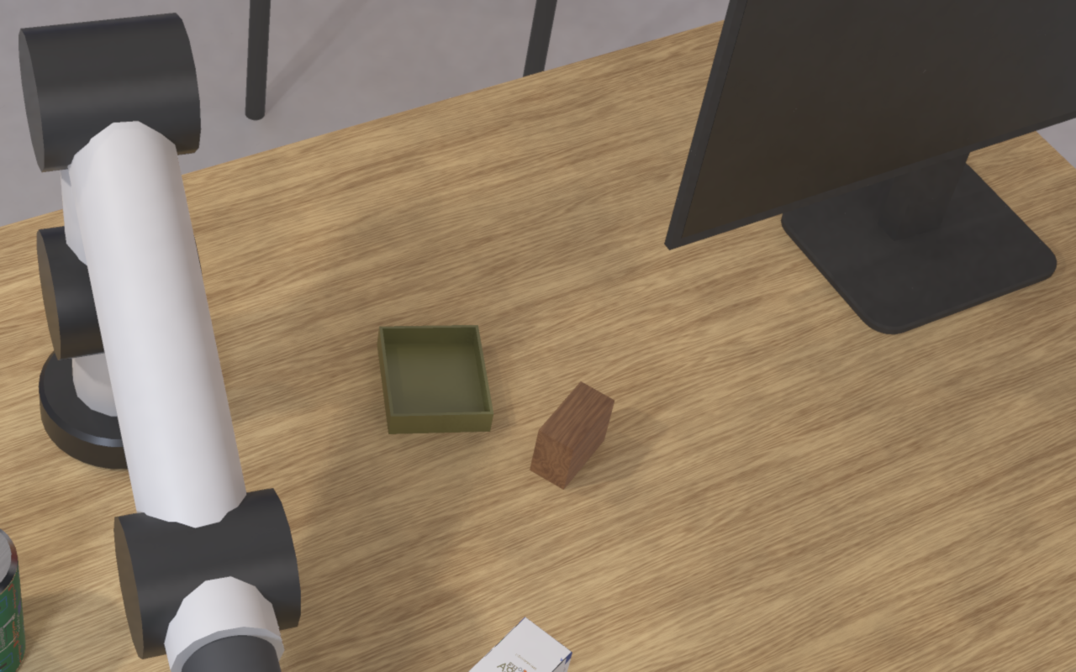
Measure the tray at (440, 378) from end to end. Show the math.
Real span: about 9.0 cm
Edge pixels: (382, 380), (487, 377)
Span in the image = sqrt((487 - 382)^2 + (380 - 377)^2) = 105 px
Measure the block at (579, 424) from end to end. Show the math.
Real span: about 8.1 cm
Edge pixels: (538, 475), (604, 395)
Span in the image = sqrt((604 - 538)^2 + (475 - 395)^2) = 104 px
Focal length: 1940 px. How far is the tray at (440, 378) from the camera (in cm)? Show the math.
Distance from the camera = focal length * real span / span in the image = 1940 * 9.0 / 105 = 166.3 cm
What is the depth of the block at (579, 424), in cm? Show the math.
Distance from the camera = focal length * real span / span in the image = 1940 * 8.1 / 104 = 151.1 cm
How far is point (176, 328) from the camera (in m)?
1.270
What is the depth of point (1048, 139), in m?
2.961
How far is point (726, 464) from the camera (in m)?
1.568
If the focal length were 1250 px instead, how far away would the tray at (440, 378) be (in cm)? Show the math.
Distance from the camera = focal length * real span / span in the image = 1250 * 9.0 / 105 = 107.1 cm
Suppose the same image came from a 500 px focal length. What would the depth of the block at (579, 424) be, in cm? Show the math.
Distance from the camera = focal length * real span / span in the image = 500 * 8.1 / 104 = 38.9 cm
